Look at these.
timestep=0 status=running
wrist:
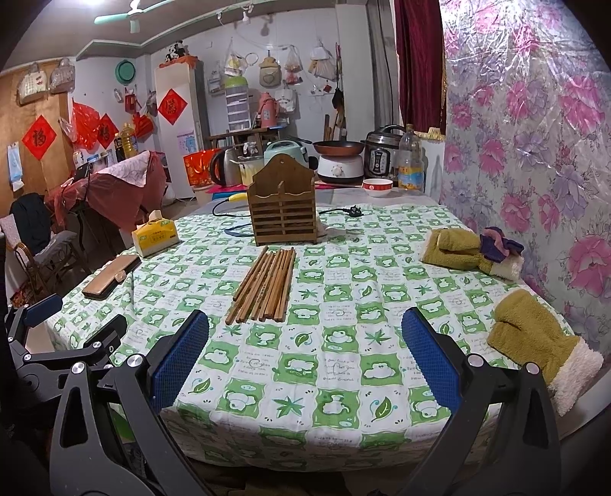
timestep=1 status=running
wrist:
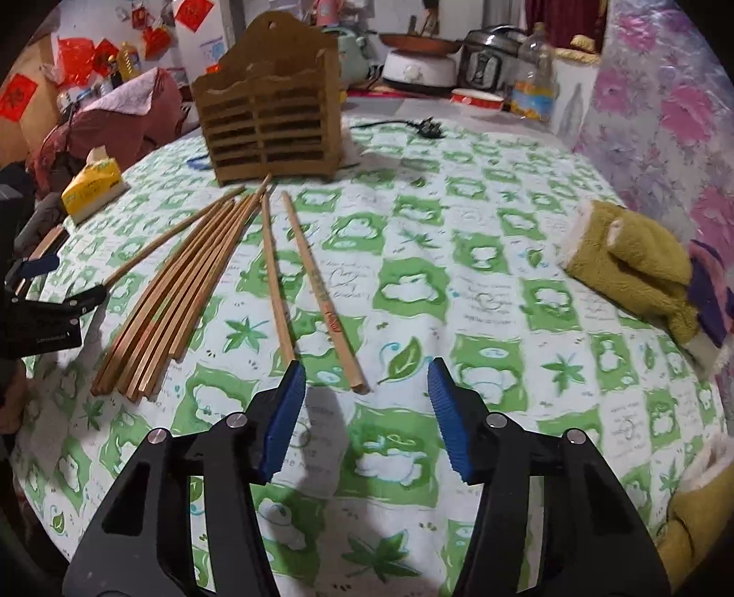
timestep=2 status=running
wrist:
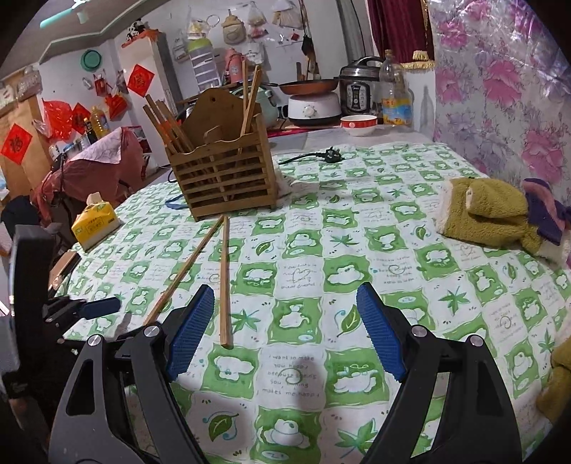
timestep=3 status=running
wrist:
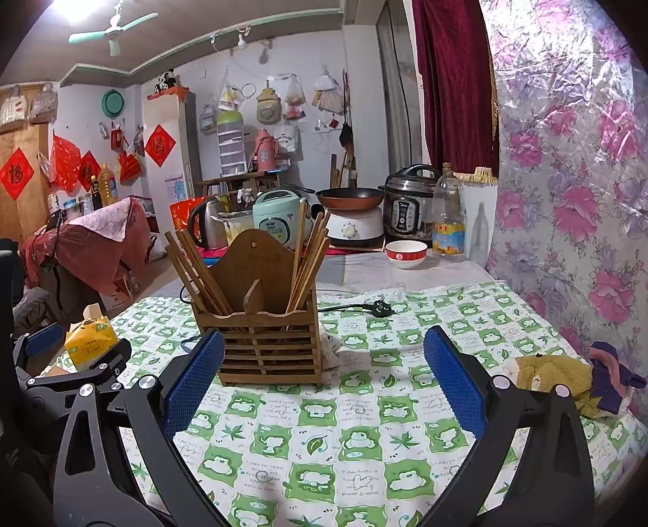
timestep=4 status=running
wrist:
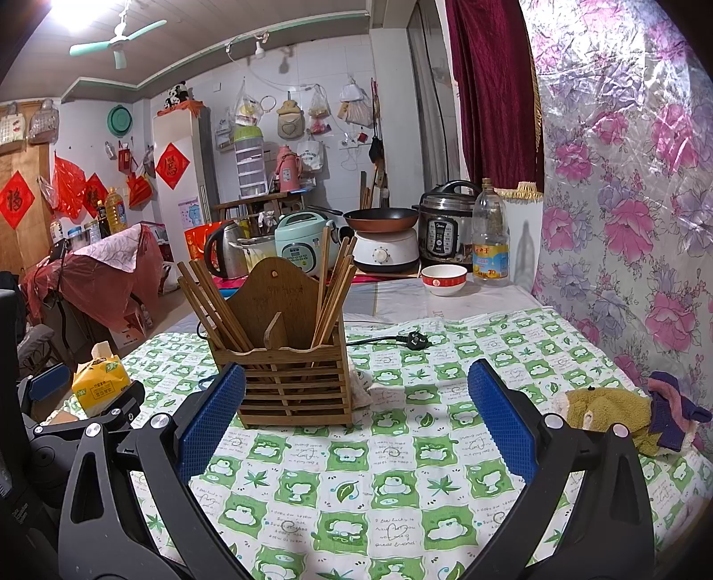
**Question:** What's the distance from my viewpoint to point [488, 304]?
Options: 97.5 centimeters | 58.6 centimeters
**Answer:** 58.6 centimeters

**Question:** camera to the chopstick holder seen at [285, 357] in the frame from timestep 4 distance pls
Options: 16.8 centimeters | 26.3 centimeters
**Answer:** 26.3 centimeters

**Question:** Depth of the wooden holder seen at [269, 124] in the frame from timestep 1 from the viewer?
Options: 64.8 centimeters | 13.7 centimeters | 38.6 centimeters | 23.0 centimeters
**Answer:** 23.0 centimeters

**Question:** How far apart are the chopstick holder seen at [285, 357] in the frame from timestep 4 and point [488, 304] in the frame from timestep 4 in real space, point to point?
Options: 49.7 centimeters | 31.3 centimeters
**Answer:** 49.7 centimeters

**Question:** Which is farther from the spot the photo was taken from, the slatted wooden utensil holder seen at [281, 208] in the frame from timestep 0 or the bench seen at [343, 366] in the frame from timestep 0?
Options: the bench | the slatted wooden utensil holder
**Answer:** the slatted wooden utensil holder

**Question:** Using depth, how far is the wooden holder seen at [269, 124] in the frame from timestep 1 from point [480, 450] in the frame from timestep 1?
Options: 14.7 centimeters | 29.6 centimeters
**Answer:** 29.6 centimeters

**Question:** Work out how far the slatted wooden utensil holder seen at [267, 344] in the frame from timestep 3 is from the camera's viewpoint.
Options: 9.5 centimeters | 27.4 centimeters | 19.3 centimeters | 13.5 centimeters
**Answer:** 27.4 centimeters

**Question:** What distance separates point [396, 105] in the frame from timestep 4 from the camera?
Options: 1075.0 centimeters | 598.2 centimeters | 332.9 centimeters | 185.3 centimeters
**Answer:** 185.3 centimeters

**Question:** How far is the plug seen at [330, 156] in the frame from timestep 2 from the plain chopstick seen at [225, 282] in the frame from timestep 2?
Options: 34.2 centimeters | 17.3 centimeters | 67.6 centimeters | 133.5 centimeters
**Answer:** 34.2 centimeters

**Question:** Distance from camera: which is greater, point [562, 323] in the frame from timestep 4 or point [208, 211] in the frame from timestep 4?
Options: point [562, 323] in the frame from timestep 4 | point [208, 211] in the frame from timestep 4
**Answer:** point [208, 211] in the frame from timestep 4

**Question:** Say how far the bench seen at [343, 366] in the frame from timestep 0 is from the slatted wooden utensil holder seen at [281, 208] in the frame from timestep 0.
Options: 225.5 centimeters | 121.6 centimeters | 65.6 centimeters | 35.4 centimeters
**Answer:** 35.4 centimeters

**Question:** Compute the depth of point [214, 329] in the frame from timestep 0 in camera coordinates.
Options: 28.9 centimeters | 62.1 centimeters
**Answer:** 28.9 centimeters

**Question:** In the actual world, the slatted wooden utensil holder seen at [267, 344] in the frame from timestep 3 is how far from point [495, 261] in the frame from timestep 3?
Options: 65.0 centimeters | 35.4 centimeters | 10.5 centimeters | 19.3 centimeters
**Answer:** 65.0 centimeters

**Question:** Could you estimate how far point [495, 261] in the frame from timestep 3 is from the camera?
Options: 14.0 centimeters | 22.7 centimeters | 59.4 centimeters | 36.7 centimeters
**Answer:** 59.4 centimeters

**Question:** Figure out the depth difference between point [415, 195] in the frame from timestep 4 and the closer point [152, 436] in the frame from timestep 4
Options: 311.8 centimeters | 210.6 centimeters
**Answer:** 210.6 centimeters

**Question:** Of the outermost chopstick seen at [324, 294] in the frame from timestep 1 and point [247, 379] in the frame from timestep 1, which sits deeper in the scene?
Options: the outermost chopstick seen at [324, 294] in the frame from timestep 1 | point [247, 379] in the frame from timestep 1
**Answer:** the outermost chopstick seen at [324, 294] in the frame from timestep 1

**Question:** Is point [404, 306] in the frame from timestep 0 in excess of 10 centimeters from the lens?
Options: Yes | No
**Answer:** Yes

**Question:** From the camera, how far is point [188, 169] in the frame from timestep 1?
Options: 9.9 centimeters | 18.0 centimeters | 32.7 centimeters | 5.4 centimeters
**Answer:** 32.7 centimeters

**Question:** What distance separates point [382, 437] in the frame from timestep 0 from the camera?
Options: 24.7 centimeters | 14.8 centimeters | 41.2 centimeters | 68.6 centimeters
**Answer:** 14.8 centimeters

